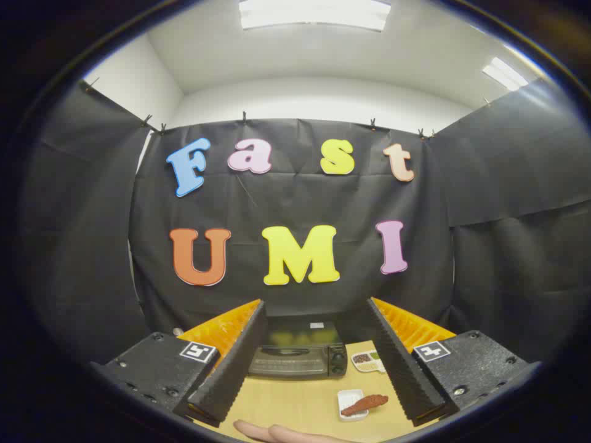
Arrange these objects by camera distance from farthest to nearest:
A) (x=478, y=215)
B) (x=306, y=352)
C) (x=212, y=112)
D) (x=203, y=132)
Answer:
(x=212, y=112), (x=203, y=132), (x=478, y=215), (x=306, y=352)

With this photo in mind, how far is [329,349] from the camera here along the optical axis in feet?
1.505

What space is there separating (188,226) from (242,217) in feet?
0.924

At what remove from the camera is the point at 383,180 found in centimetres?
100.1

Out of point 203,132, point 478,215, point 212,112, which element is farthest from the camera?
point 212,112

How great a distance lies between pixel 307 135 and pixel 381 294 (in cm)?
105.0

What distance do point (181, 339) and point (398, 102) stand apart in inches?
81.27

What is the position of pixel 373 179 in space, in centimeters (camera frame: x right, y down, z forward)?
(42.1, -26.2, 99.7)

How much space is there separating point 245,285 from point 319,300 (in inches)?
13.31

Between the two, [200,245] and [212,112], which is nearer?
[200,245]

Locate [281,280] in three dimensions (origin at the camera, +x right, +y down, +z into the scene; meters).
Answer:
(-0.067, 0.303, 0.851)

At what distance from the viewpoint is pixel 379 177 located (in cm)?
100.5

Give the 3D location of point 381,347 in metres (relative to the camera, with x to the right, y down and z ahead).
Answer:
(0.050, 0.090, 0.088)

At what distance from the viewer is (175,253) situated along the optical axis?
822mm

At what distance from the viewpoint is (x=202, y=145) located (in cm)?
94.8

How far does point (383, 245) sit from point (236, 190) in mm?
781

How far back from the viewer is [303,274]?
864 mm

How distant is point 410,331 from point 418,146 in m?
1.421

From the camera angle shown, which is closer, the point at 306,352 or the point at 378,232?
the point at 306,352

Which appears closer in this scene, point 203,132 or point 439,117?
point 203,132

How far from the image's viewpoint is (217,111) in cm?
126.8

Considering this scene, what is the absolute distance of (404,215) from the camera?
94.9 cm

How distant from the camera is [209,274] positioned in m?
0.820
